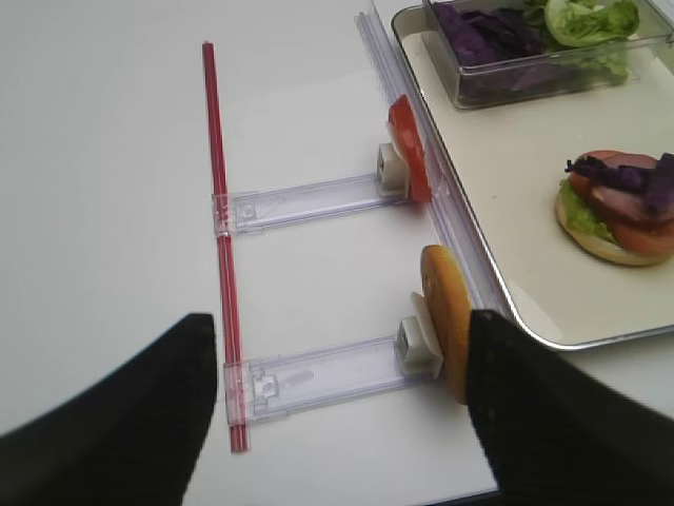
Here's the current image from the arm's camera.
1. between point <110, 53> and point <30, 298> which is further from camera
point <110, 53>
